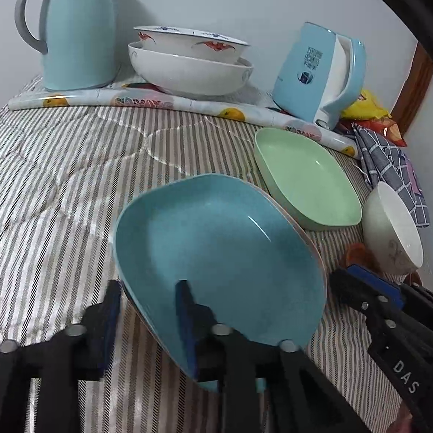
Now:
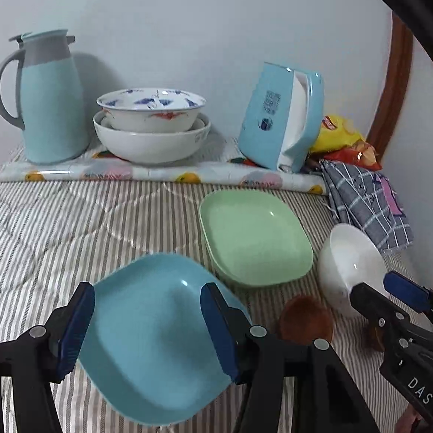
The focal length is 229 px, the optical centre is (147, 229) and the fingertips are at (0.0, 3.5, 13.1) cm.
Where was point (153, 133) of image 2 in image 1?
[203, 59]
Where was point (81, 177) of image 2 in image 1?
[112, 101]
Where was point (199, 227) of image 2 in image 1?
[250, 161]
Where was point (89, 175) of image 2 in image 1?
[123, 99]
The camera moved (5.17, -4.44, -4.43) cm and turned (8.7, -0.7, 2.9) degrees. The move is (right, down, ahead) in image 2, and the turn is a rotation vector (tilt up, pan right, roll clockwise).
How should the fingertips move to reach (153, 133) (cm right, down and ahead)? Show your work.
Match in image 1: (203, 59)
Lens distortion: too large to triangulate
Depth ≈ 28.2 cm
Right of the camera ≈ 0.7 cm
Down from the camera ≈ -12.5 cm
Offset = (right, down, depth) − fingertips = (0.7, -12.5, 28.2) − (0.0, 3.5, 13.1) = (0.7, -16.0, 15.1) cm
If I closed now, would that point be between the fingertips? no
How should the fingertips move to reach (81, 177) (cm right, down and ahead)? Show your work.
Match in image 1: (112, 101)
Lens distortion: too large to triangulate
Depth ≈ 33.5 cm
Right of the camera ≈ -10.2 cm
Down from the camera ≈ -8.0 cm
Offset = (right, down, depth) − fingertips = (-10.2, -8.0, 33.5) − (0.0, 3.5, 13.1) = (-10.2, -11.5, 20.4) cm
If I closed now, would that point be between the fingertips? no
